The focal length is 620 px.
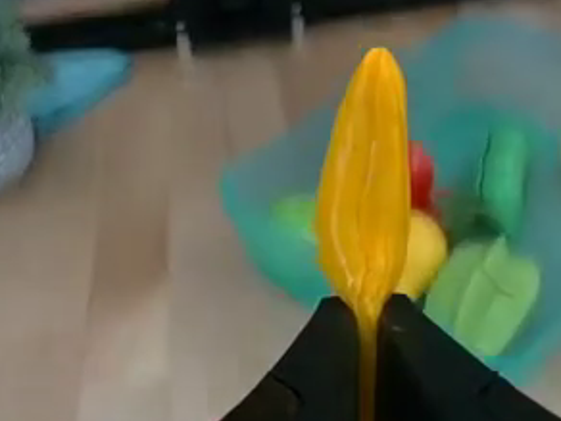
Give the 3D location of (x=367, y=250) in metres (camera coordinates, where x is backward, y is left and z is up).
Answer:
(-0.107, -0.015, -0.007)

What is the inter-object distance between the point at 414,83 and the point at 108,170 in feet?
0.747

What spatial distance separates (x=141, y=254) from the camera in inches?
15.52

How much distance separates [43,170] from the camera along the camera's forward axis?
1.542ft

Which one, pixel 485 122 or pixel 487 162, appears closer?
pixel 487 162

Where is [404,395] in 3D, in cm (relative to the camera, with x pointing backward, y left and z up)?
(-7.8, -1.6, -2.3)

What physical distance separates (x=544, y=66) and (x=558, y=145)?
58 mm

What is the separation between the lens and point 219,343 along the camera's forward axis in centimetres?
33.9

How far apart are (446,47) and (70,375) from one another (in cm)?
32.1

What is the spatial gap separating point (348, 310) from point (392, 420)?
0.062ft

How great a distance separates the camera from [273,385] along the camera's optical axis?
71 millimetres

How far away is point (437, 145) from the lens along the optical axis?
1.453 feet

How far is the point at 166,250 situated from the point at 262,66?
8.85 inches

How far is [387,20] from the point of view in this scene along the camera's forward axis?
0.591m

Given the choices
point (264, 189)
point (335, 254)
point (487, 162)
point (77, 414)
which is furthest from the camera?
point (487, 162)

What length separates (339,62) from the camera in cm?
54.3

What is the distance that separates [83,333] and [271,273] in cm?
11.1

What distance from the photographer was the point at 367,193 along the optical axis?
0.109 m

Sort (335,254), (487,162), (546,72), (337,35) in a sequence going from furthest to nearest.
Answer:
(337,35)
(546,72)
(487,162)
(335,254)

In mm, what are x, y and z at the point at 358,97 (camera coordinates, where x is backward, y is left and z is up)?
(-112, -14, 20)

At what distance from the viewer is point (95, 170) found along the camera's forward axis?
0.464 metres

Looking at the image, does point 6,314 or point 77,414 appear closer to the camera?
point 77,414

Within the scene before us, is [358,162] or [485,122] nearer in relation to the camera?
[358,162]
